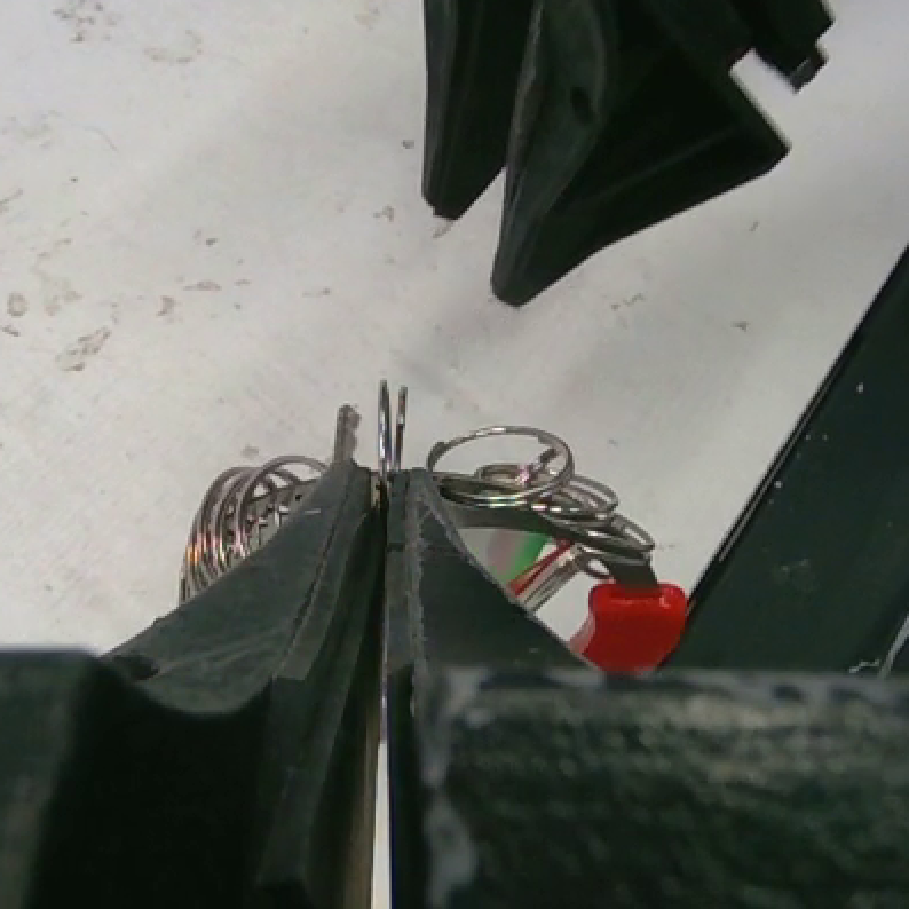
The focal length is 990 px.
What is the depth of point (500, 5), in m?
0.236
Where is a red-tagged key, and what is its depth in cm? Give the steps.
Location: (635, 617)
Edge pixels: (583, 626), (684, 630)
Size in the image = √((684 − 583)² + (630 − 626)²) = 101 px
Physical size ≈ 1.9 cm
Depth = focal length × physical size ÷ size in the image = 990 × 1.9 ÷ 101 = 18.6 cm
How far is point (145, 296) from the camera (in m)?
0.376
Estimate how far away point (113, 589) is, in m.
0.326
